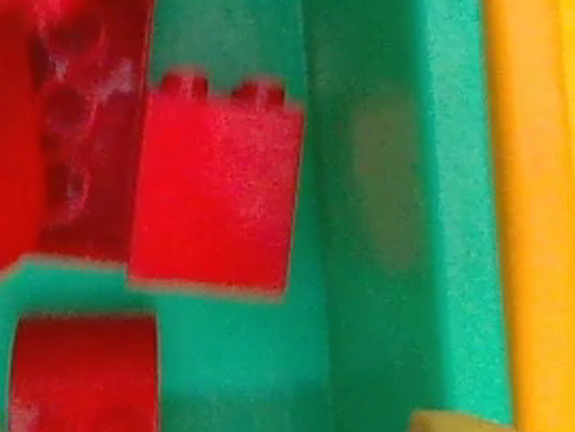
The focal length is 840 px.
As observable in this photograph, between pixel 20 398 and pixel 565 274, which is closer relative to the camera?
pixel 565 274

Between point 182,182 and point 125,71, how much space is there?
0.02 metres

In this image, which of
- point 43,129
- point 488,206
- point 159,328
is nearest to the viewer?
point 488,206

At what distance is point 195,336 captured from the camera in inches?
7.84

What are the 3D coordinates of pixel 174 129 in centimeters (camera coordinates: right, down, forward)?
(-2.2, -1.7, 16.0)

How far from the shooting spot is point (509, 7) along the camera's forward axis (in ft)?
0.41

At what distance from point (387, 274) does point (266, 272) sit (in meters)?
0.03

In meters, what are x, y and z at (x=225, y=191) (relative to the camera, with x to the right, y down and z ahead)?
(-0.012, -0.005, 0.164)

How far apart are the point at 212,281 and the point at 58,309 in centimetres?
4.8

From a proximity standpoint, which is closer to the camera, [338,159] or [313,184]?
[338,159]

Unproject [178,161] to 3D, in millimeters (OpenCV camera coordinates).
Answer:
(-21, -11, 161)

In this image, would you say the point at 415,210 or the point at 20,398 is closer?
the point at 415,210

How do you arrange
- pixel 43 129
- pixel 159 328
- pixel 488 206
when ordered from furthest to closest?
pixel 159 328 > pixel 43 129 > pixel 488 206

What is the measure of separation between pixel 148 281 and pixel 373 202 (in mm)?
45

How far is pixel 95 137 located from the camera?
160 mm

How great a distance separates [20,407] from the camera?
6.92 inches

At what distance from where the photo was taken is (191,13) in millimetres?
191

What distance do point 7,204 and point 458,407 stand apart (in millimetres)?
83

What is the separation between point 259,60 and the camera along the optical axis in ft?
0.64

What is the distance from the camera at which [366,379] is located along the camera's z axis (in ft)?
0.57

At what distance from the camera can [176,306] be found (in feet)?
0.65

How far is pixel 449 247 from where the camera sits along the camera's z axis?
0.13m

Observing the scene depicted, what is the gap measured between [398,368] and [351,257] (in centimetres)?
3.0
